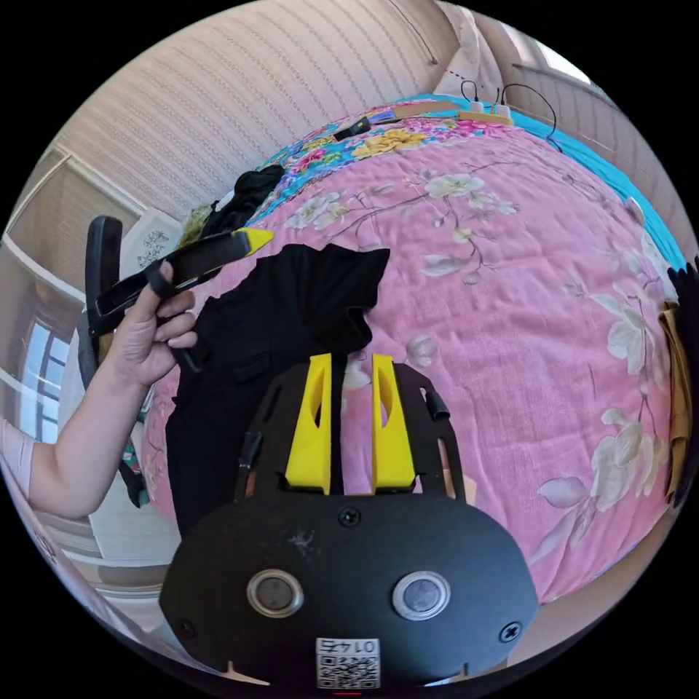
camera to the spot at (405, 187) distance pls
0.282 meters.
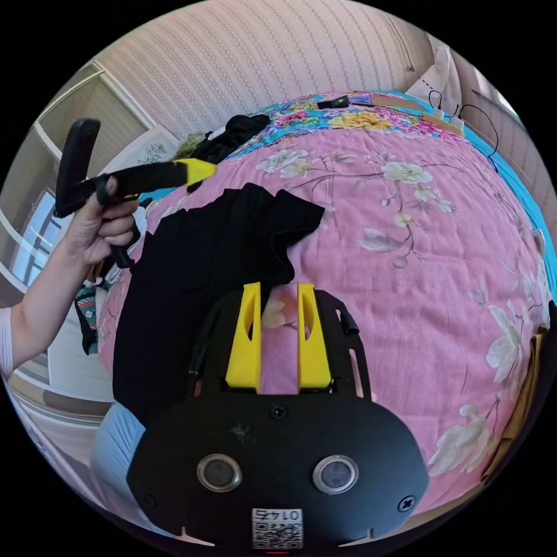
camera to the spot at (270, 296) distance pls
0.216 meters.
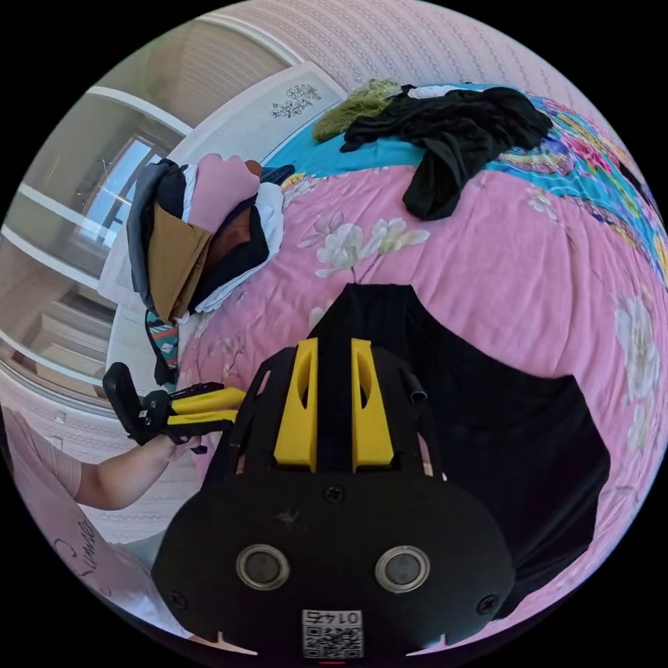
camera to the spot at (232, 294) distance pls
0.466 meters.
